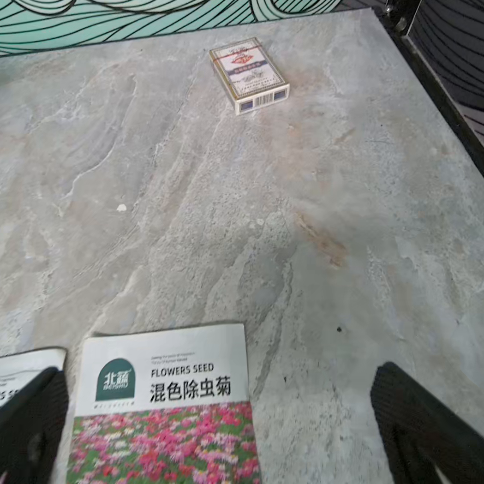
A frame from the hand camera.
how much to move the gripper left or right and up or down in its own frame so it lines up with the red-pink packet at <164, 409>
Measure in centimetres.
The gripper should go 3.2cm left and 11.1cm down.
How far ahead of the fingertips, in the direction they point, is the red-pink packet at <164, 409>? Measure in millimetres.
61mm.
